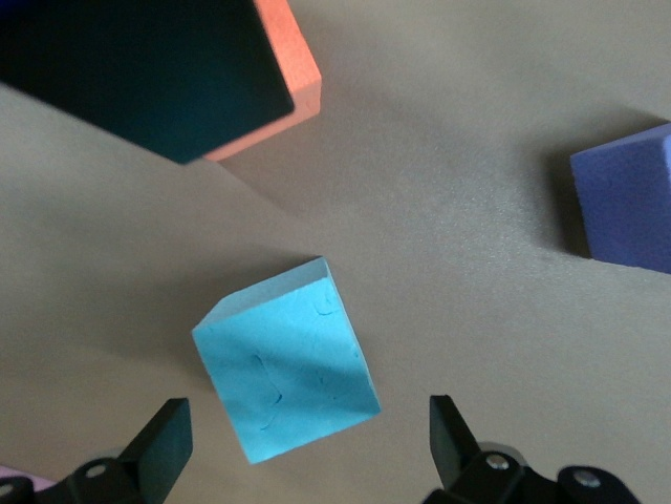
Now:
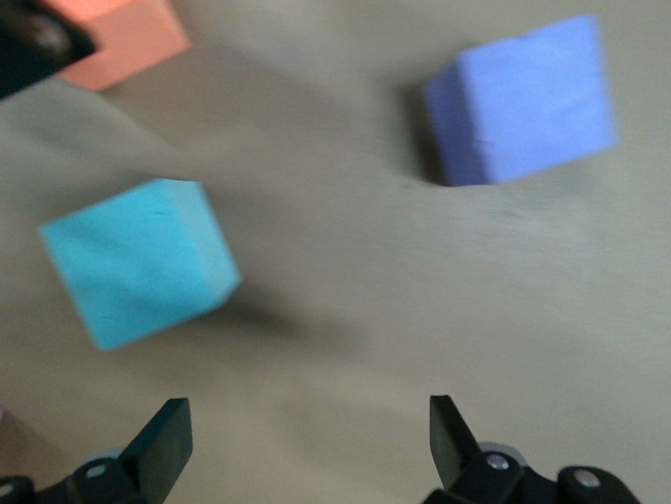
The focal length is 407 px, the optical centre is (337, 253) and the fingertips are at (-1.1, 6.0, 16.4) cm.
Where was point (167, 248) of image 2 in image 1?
[330, 353]
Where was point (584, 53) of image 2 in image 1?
out of view
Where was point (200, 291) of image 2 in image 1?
[368, 399]
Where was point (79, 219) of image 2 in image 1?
[236, 321]
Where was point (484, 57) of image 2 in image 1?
out of view
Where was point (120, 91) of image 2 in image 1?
[239, 159]
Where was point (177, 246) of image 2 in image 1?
[341, 350]
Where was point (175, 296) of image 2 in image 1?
[340, 405]
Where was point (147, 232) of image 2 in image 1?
[310, 335]
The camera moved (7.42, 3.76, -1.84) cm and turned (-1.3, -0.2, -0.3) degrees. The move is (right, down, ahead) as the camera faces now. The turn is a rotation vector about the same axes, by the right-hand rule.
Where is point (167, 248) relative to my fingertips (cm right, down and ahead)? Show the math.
In image 1: (330, 353)
Lens distortion: small
With the camera's turn undone = (330, 353) rotated by (1.3, 0.2, 0.3) degrees = (331, 343)
Shift in x = 331 - 167 = 164 px
Pixels from centre = 331 - 337 = -6 px
Depth = (focal length * move right - pixels from centre * move ahead) / shift = (407 * 7.42 - (-6) * (-1.84)) / 164 = (3019.94 - 11.04) / 164 = 3008.9 / 164 = 18.3 cm
Right of the camera = (x - centre x) * depth / focal length = (167 - 337) * 18.3 / 407 = -7.6 cm
Down from the camera = (y - centre y) * depth / focal length = (248 - 253) * 18.3 / 407 = -0.2 cm
Offset = (right, down, depth) - fingertips = (-7.6, -0.2, 18.3) - (-1.1, 6.0, 16.4) = (-6.5, -6.2, 1.9) cm
Would the fingertips close on that exact spot? no
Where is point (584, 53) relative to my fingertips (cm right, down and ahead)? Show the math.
In image 1: out of view, so can't triangulate
Depth by eye ~ 17.7 cm
Right of the camera ~ 10.9 cm
Down from the camera ~ -8.8 cm
Offset = (right, down, depth) - fingertips = (10.9, -8.8, 17.7) - (-1.1, 6.0, 16.4) = (12.0, -14.8, 1.3) cm
Would the fingertips close on that exact spot? no
